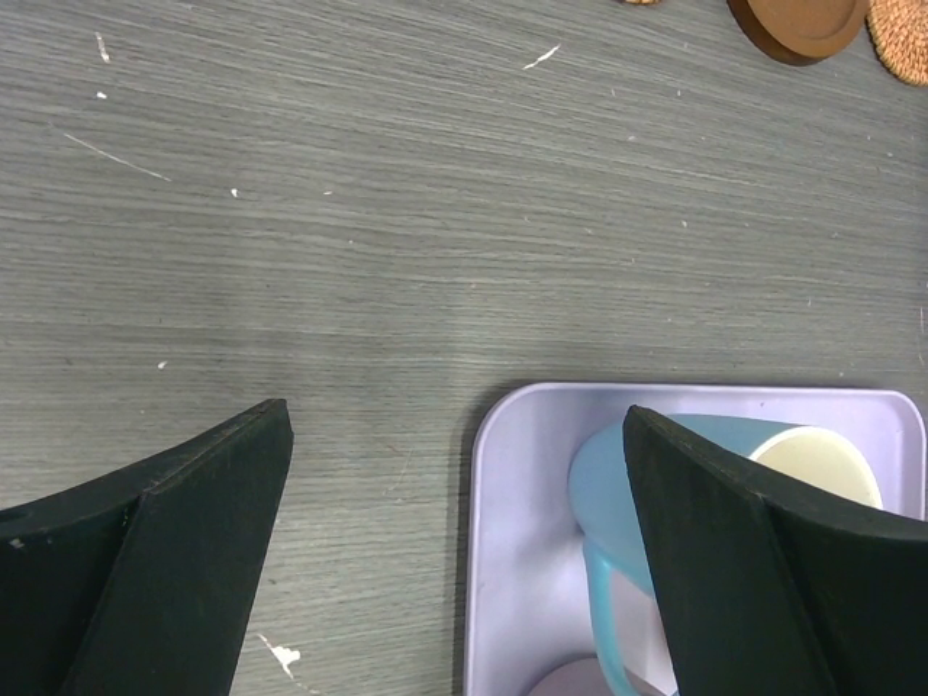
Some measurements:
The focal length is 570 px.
Input: How deep is the light blue cup relative to the fingertips, in the gripper's pointing direction?
Output: 0.026 metres.
Input: Along the approach axis, how far is the smooth brown ridged coaster located at 801,32 ahead of the jaws?
Output: 0.266 metres.
Input: Does aligning the hand with the smooth brown ridged coaster located at 801,32 involve moving right? (Y/N)
Output: Y.
Input: Please check if the fingers are aligned to the light blue cup within 0.05 metres. (Y/N)
Output: N.
